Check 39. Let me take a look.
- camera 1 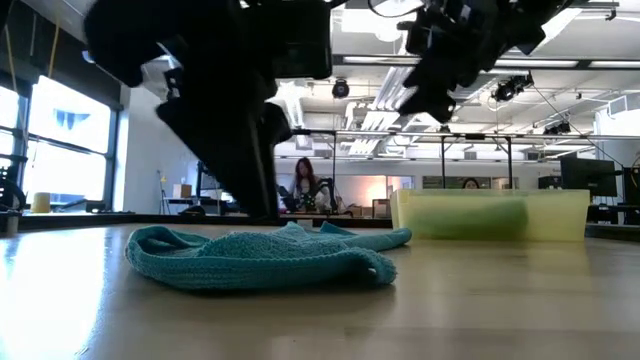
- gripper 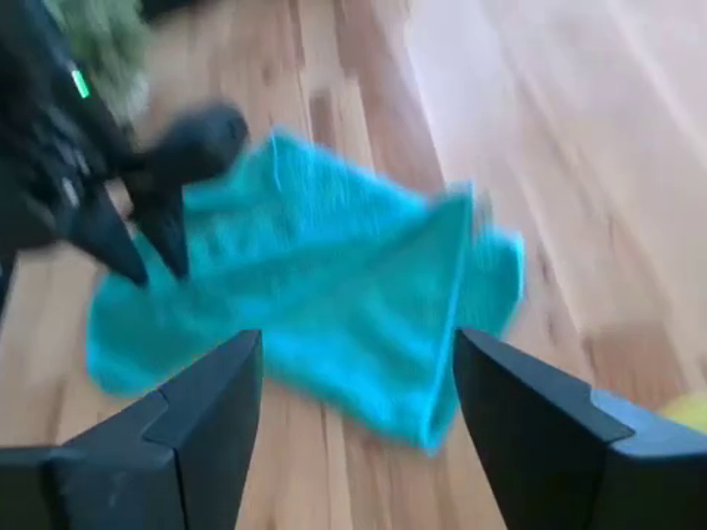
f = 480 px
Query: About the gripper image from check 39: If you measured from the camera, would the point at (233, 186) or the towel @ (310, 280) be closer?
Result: The towel @ (310, 280), by the look of it.
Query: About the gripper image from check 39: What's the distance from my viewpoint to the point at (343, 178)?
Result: 13.4 in or so.
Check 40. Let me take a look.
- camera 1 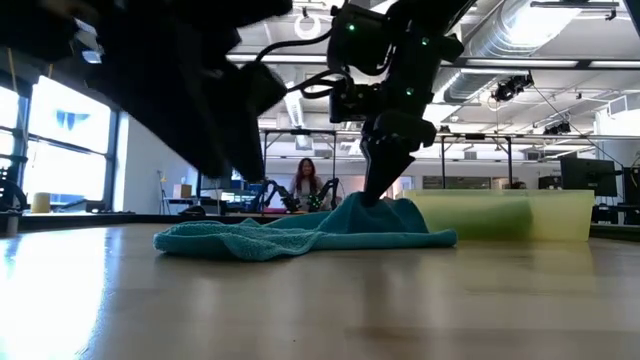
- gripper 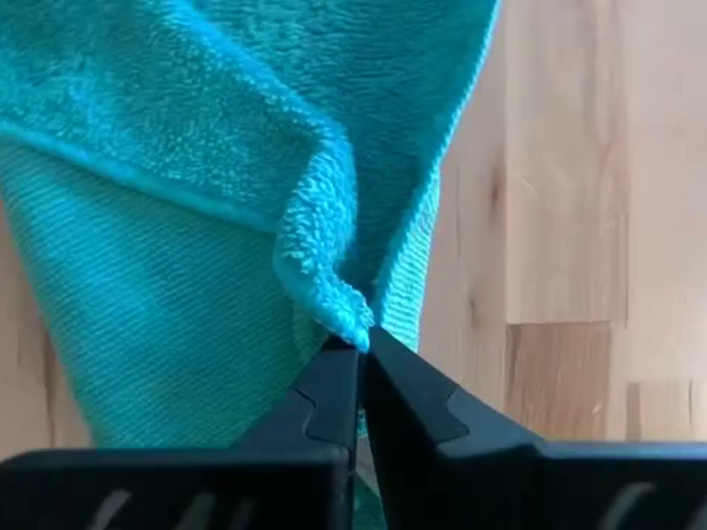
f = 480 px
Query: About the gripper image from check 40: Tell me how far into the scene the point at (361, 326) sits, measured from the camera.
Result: Roughly 4.1 in from the viewpoint.
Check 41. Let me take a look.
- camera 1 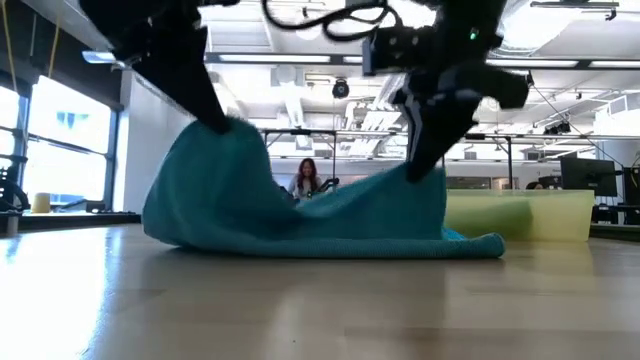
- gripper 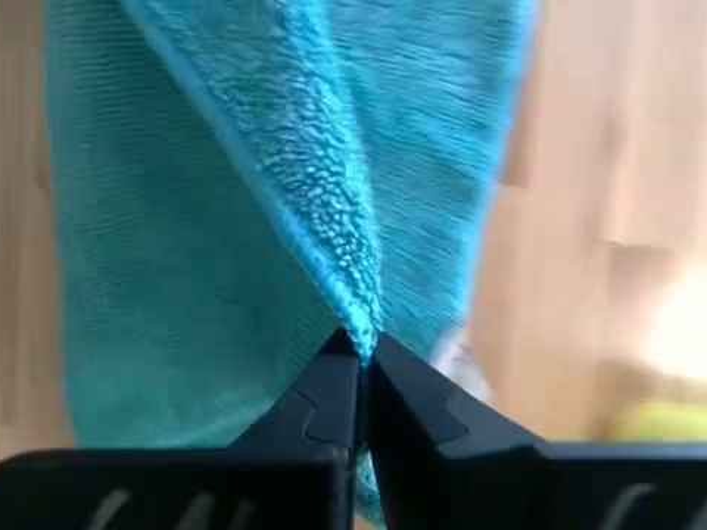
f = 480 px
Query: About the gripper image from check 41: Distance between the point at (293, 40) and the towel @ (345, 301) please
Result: Best guess: 2.8 in.
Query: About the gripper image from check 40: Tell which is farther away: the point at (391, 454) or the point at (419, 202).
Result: The point at (419, 202) is further away.
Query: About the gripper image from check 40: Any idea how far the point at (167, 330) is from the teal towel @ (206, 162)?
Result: Just about 1.9 in.
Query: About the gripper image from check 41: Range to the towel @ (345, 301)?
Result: Maybe 4.3 in.
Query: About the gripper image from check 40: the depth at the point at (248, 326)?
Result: The point at (248, 326) sits about 5.3 in away.
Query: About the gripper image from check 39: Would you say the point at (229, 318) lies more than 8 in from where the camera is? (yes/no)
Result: yes
